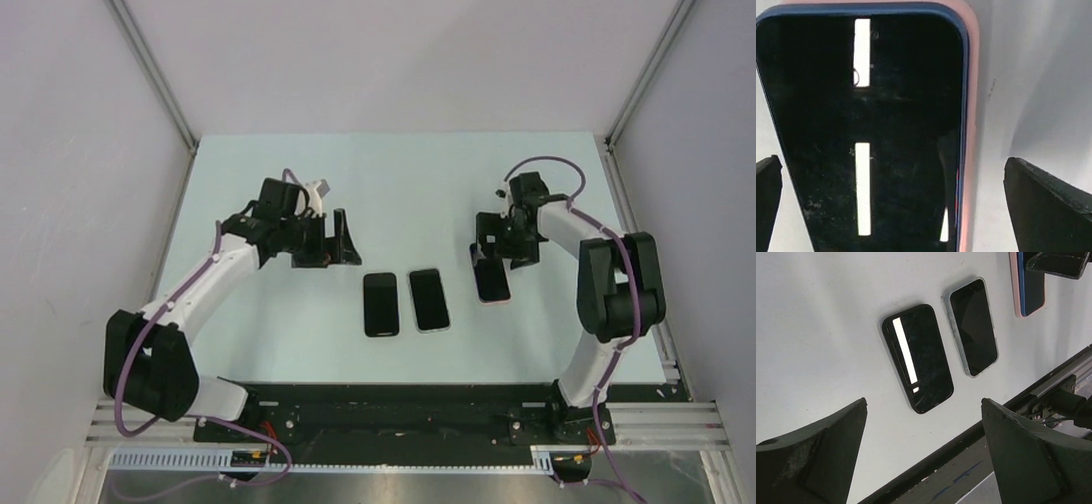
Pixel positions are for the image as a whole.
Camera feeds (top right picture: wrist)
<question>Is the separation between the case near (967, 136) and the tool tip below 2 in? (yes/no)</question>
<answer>yes</answer>
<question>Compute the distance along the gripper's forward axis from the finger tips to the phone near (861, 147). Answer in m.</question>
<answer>0.006 m</answer>
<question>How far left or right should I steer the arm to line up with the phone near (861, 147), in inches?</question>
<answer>left by 0.5 in</answer>
